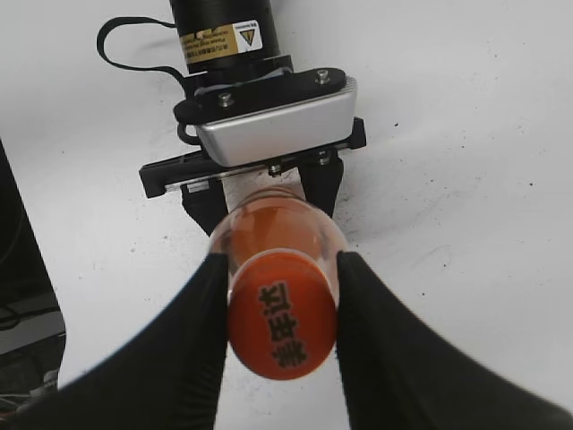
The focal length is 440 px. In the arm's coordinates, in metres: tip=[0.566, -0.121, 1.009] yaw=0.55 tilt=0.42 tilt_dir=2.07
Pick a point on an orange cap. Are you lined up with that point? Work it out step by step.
Orange cap: pixel (281, 313)
Spot straight below the gripper: (284, 291)
Gap right in the picture ~ -0.002 m
Gap up in the picture ~ -0.001 m
Picture right, in the arm's axes = (cos(yaw), sin(yaw)) = (cos(0.55), sin(0.55)) = (0.853, 0.523)
Picture up, in the arm's axes = (-sin(yaw), cos(yaw)) = (-0.523, 0.853)
Move = gap right * picture right + gap up * picture up = -0.002 * (0.853, 0.523) + (-0.001) * (-0.523, 0.853) = (-0.001, -0.002) m
Target = tip + move = (0.566, -0.121) + (-0.001, -0.002) = (0.565, -0.123) m
Length of the move = sqrt((-0.001)**2 + (-0.002)**2) = 0.002 m
Lined up (within 0.02 m)? 0.002 < 0.02, so yes
